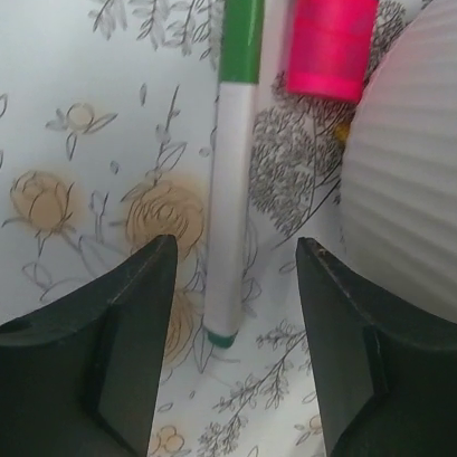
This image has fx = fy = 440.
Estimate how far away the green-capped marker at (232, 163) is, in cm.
14.7
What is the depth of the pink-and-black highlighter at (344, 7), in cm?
13.6
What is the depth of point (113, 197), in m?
0.143
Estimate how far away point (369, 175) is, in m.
0.122
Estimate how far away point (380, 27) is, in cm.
15.4
